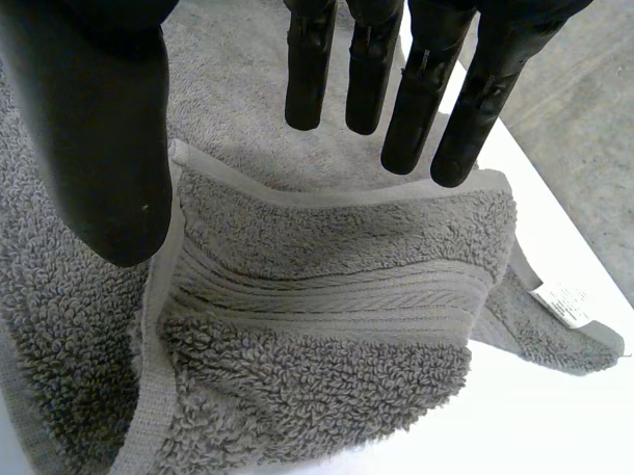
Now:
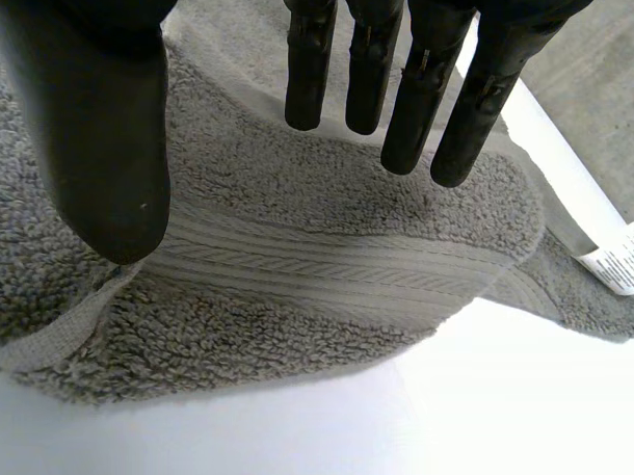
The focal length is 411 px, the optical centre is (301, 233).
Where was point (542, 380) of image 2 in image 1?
[498, 412]
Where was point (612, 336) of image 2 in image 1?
[570, 369]
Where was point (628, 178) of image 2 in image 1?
[595, 210]
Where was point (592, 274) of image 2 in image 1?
[547, 309]
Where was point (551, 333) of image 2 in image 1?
[510, 365]
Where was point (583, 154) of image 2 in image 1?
[554, 186]
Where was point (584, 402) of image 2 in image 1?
[539, 433]
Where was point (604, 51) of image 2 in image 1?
[571, 90]
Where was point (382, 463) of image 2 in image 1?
out of view
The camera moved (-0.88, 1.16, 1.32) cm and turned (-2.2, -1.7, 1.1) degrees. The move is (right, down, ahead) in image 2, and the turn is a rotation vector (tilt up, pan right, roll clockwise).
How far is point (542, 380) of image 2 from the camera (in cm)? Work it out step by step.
Match in image 1: (498, 412)
Lens distortion: small
With the camera's turn undone = (498, 412) rotated by (2.2, 1.7, -1.1) degrees = (513, 392)
Shift in x = 513 - 542 = -29 px
Pixels from centre = 513 - 301 = 212 px
Depth = (focal length · move right - pixels from centre · move ahead) / shift = (411 · (-0.88) - 212 · 1.32) / (-29) = (-361.68 - 279.84) / (-29) = -641.52 / (-29) = 22.1 cm
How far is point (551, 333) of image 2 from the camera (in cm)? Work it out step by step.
Match in image 1: (510, 365)
Lens distortion: small
With the camera's turn undone = (510, 365) rotated by (2.2, 1.7, -1.1) degrees = (525, 346)
Shift in x = 525 - 551 = -26 px
Pixels from centre = 525 - 301 = 224 px
Depth = (focal length · move right - pixels from centre · move ahead) / shift = (411 · (-0.88) - 224 · 1.32) / (-26) = (-361.68 - 295.68) / (-26) = -657.36 / (-26) = 25.3 cm
